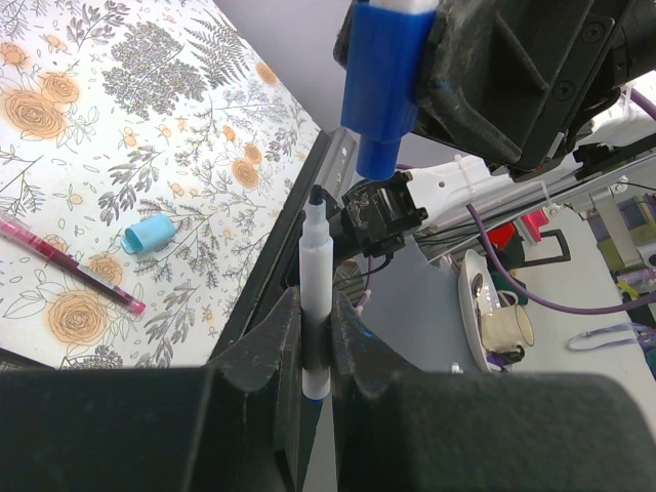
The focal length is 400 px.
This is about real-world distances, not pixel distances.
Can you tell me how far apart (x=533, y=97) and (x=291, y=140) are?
49.8 centimetres

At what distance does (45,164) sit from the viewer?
0.313 metres

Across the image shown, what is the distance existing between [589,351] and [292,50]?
2327 millimetres

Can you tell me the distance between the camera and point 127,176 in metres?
0.364

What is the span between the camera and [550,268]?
2672 mm

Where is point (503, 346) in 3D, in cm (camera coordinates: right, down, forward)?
(37.7, 19.9, 82.0)

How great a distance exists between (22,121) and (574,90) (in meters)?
0.368

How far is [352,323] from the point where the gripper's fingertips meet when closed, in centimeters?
4.5

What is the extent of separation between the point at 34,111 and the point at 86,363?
8.17 inches

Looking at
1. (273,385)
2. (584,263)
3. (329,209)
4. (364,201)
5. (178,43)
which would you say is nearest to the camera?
(273,385)

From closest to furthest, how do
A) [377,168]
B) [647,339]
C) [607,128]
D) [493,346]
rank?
[377,168] → [607,128] → [493,346] → [647,339]

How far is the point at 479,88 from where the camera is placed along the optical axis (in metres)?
0.104

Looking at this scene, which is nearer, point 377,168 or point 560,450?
point 560,450

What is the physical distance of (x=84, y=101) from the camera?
35.9cm

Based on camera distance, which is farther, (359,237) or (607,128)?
(359,237)

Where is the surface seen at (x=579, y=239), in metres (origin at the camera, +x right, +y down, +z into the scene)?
(1.760, -0.071, 2.697)

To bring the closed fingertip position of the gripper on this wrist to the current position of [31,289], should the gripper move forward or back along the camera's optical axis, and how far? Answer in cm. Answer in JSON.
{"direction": "forward", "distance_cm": 12.4}

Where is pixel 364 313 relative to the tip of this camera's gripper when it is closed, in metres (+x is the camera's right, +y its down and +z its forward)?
(0.064, 0.072, 0.421)

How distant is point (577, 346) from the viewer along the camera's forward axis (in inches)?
87.71

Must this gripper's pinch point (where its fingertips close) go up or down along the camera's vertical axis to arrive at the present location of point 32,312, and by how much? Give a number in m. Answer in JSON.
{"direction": "down", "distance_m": 0.024}

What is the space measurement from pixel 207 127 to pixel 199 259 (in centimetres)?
17.4

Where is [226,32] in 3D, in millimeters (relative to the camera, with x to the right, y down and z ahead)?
(-135, -313, 575)

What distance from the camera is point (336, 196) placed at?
635 mm

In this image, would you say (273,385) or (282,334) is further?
(282,334)

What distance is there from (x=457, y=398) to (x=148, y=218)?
37.3 centimetres

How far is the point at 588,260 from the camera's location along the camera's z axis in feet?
8.377

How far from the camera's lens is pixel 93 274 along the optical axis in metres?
0.300
